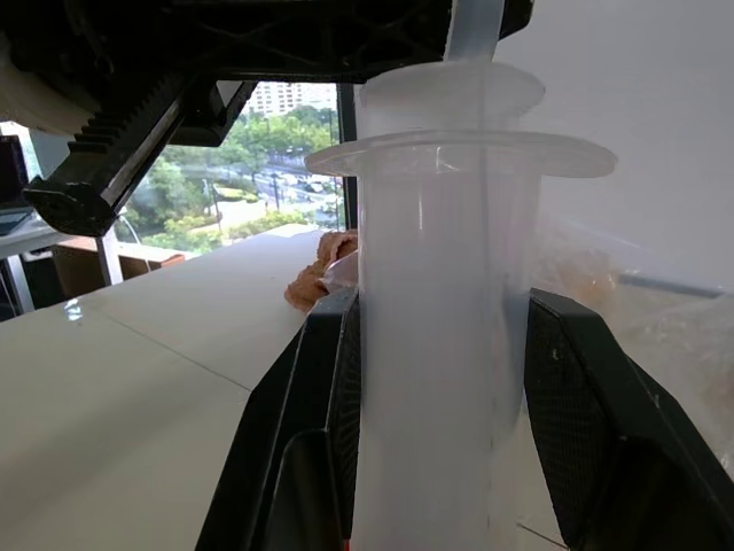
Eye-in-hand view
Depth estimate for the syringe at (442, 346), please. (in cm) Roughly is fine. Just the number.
8
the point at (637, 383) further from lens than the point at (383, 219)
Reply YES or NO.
NO.
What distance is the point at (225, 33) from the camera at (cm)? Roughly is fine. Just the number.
9
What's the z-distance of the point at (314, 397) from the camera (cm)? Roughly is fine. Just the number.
6
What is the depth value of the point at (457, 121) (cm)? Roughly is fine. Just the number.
8
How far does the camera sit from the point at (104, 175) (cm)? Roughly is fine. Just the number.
9
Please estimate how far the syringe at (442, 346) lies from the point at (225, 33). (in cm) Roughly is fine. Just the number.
7
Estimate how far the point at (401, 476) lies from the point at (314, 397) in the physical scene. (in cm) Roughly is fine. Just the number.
4
